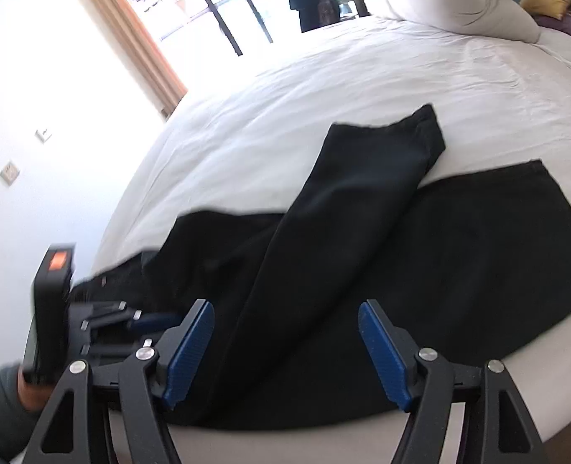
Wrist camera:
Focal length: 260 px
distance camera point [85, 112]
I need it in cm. About 117.2 cm.
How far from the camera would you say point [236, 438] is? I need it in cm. About 18.3 cm.
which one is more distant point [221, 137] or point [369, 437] Point [221, 137].
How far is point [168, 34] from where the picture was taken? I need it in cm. About 196.0 cm.
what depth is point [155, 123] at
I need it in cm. About 187.1 cm.
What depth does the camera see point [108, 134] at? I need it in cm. About 136.7 cm.
